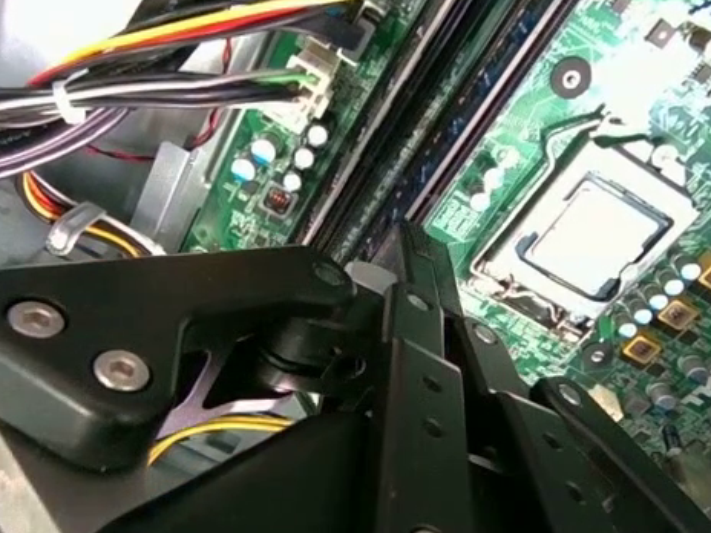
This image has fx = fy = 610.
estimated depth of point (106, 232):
20.0 centimetres.
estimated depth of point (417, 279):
14.1 centimetres.
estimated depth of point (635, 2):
16.8 centimetres.
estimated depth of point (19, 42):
21.1 centimetres.
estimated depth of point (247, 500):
6.8 centimetres.
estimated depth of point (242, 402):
10.9 centimetres.
